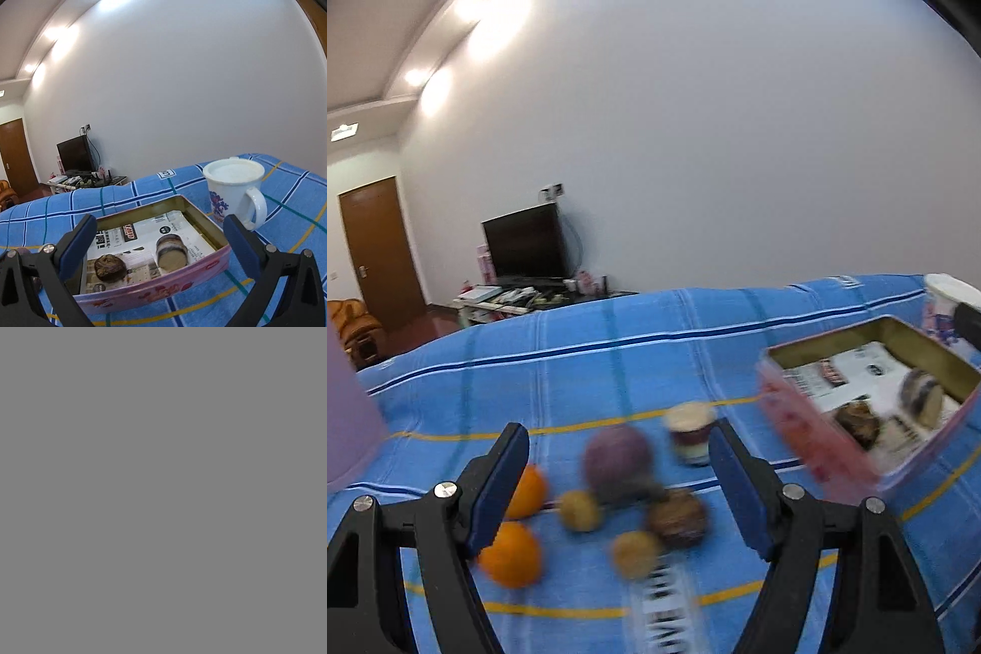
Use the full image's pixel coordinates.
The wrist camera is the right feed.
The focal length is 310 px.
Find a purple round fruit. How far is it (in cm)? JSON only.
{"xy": [617, 460], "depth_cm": 16.5}
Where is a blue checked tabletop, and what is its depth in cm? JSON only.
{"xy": [564, 372], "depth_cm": 29.3}
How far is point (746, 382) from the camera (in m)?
0.27
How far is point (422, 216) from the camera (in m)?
3.01
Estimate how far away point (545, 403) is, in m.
0.28
